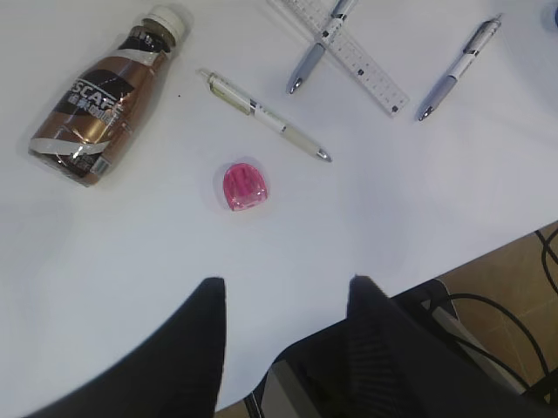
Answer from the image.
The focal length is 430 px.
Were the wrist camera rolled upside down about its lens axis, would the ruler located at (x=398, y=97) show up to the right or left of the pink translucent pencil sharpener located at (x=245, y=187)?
Left
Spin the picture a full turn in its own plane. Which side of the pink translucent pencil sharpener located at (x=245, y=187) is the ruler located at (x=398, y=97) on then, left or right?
Right
